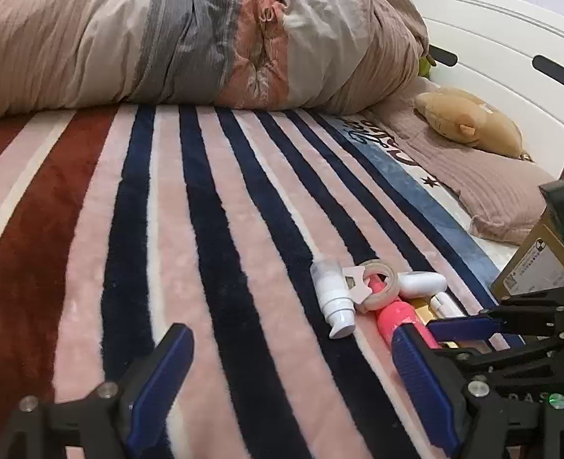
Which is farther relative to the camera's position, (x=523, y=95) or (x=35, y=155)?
(x=523, y=95)

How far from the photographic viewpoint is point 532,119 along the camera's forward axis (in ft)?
2.026

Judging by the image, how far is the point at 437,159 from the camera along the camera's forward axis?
515 millimetres

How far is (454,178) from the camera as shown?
1.529 ft

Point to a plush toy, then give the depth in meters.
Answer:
(470, 121), 0.472 meters

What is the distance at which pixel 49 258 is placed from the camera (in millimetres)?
183

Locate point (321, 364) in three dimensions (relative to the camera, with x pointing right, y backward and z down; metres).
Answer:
(0.025, -0.183, 0.086)

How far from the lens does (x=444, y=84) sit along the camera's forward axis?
2.952 ft

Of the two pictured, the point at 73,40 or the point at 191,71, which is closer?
the point at 73,40

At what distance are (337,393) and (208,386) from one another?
0.079 m

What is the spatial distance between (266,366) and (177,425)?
0.213 feet

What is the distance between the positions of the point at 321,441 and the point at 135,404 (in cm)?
12.0

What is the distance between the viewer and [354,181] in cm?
41.2

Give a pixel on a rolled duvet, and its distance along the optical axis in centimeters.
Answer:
[119,50], 34.7 centimeters

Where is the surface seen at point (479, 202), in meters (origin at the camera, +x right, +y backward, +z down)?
(0.309, -0.409, -0.046)

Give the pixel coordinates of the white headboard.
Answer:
(545, 70)

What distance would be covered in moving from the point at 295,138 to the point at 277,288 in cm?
32.8

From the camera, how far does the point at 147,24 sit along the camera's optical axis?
34.8cm

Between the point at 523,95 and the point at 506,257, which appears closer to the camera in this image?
the point at 506,257

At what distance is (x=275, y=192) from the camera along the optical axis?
333 millimetres
